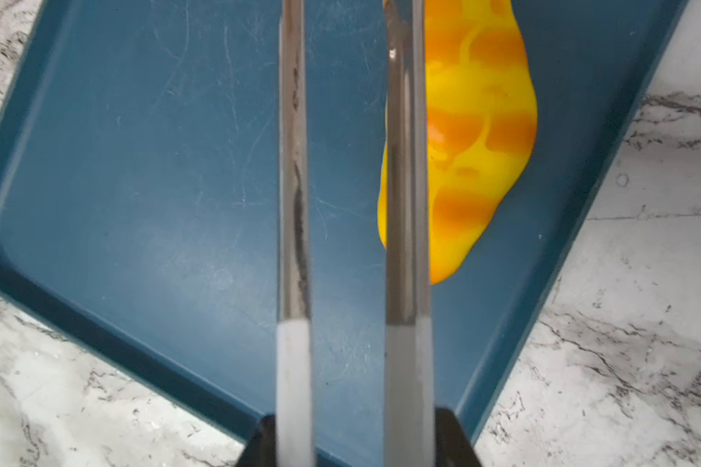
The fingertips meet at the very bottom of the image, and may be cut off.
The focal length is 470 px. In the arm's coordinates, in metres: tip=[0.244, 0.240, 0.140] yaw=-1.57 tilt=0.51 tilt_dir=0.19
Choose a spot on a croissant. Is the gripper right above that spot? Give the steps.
Croissant: pixel (479, 113)
Going straight down, the gripper lands at: (356, 445)
Offset right in the picture ≈ 0.038 m
Offset up in the picture ≈ 0.078 m
Picture right, in the arm's axes = (cos(yaw), sin(yaw)) = (cos(-1.57), sin(-1.57)) = (0.001, -1.000)
Picture up, in the arm's axes = (-sin(yaw), cos(yaw)) = (1.000, 0.001)
Move = offset right * picture right + offset up * picture up = 0.038 * (0.001, -1.000) + 0.078 * (1.000, 0.001) = (0.078, -0.038) m
New position = tip + move = (0.244, 0.240) + (0.078, -0.038) = (0.322, 0.202) m
Distance to move = sqrt(0.078^2 + (-0.038)^2) = 0.087 m
Lined up (within 0.02 m)? 0.087 >= 0.02, so no
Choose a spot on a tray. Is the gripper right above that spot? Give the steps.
Tray: pixel (150, 99)
Going straight down, the gripper lands at: (356, 445)
Offset right in the picture ≈ -0.117 m
Offset up in the picture ≈ 0.092 m
Picture right, in the arm's axes = (cos(yaw), sin(yaw)) = (cos(-1.57), sin(-1.57)) = (0.001, -1.000)
Picture up, in the arm's axes = (-sin(yaw), cos(yaw)) = (1.000, 0.001)
Move = offset right * picture right + offset up * picture up = -0.117 * (0.001, -1.000) + 0.092 * (1.000, 0.001) = (0.092, 0.117) m
New position = tip + move = (0.244, 0.240) + (0.092, 0.117) = (0.336, 0.357) m
Distance to move = sqrt(0.092^2 + 0.117^2) = 0.149 m
Lined up (within 0.02 m)? 0.149 >= 0.02, so no
